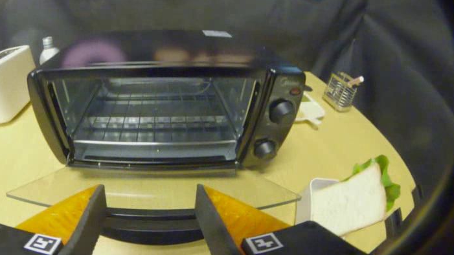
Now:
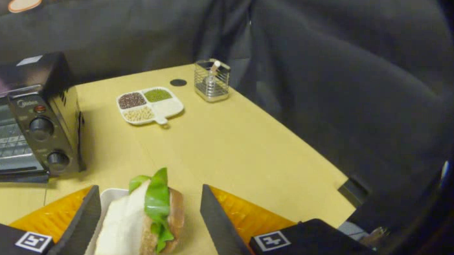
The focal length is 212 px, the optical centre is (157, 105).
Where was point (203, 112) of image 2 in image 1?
[335, 119]
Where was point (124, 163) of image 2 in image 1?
[298, 158]
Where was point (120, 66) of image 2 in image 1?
hidden
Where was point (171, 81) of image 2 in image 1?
hidden
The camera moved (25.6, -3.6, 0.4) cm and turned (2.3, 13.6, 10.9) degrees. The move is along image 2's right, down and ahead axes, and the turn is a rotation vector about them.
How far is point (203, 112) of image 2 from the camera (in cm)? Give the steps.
Match in image 1: (335, 119)
Lens distortion: too large to triangulate
Depth by eye ≈ 51.4 cm
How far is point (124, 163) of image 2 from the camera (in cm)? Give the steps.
Match in image 1: (298, 158)
Lens distortion: too large to triangulate
Depth by eye ≈ 36.4 cm
